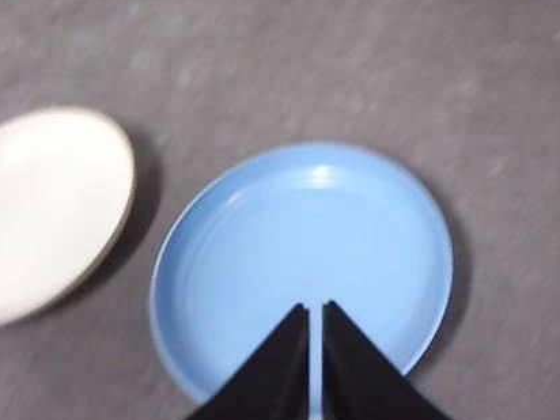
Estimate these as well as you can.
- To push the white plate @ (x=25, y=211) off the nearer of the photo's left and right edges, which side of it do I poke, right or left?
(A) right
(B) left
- A
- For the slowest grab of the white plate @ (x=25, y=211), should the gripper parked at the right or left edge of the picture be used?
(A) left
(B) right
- B
